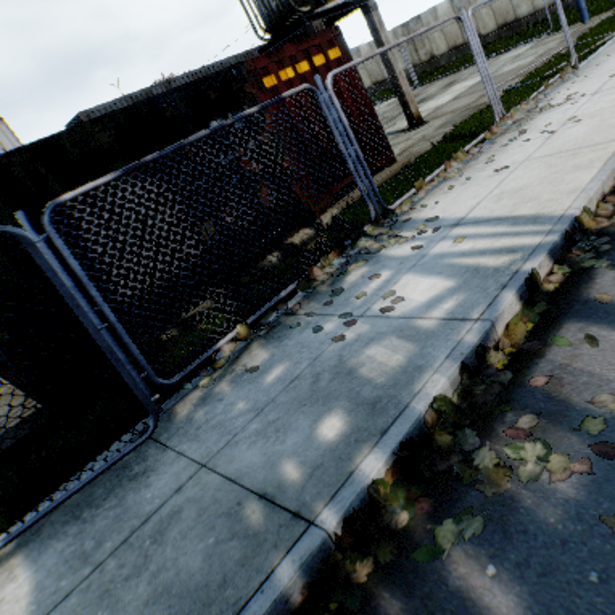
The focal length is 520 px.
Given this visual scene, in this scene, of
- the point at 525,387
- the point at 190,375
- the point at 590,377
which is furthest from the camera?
the point at 190,375

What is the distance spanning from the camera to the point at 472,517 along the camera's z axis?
271cm

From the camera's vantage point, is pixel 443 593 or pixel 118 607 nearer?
pixel 443 593

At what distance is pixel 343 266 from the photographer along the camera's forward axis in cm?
651

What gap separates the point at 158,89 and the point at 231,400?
87.9 ft

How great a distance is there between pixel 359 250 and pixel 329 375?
262 cm

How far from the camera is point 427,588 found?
2.53 metres

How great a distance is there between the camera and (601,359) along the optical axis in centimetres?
316

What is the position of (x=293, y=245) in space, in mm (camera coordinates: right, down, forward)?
(-188, -1106, 8907)

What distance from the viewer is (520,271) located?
4206mm

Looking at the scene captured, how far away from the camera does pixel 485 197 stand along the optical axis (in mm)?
6231

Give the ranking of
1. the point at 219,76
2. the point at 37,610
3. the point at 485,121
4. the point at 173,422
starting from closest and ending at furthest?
the point at 37,610 < the point at 173,422 < the point at 219,76 < the point at 485,121

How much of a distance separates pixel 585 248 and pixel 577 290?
2.34 ft

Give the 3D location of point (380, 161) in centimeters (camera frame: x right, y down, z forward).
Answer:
(159, -312, 1058)

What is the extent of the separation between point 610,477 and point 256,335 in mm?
3806

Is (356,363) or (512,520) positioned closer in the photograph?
(512,520)

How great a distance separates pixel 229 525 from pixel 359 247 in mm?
4084

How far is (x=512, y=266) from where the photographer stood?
4348 mm

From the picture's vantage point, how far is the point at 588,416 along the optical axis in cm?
285

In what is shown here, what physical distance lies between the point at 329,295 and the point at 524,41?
74.8 ft

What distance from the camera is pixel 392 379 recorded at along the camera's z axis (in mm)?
3800

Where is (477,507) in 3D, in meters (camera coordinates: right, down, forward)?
(0.91, 1.05, 2.74)

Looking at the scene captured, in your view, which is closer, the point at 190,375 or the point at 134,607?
the point at 134,607
